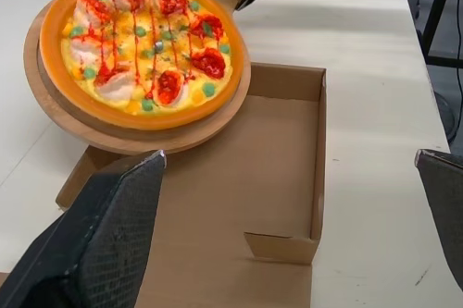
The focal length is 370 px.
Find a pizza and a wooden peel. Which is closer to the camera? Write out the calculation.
Pizza: at (145, 50), depth ≈ 31.0 cm
Wooden peel: at (111, 138), depth ≈ 28.1 cm
Compare the depths: 28.1 < 31.0
Answer: wooden peel
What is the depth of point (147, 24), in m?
0.321
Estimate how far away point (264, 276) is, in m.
0.251
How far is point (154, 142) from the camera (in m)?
0.289
